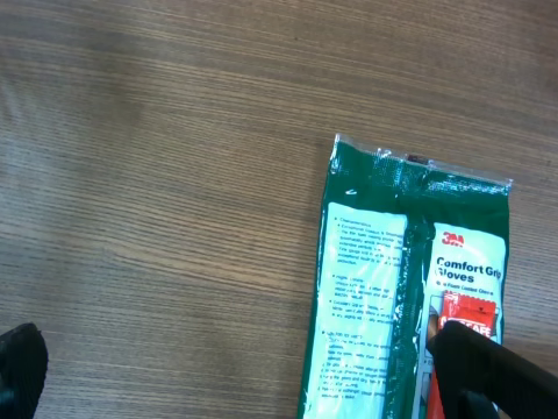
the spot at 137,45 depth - 23.6 cm
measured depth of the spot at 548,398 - 6.7 cm
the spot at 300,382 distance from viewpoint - 23.0 cm
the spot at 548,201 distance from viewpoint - 28.8 cm
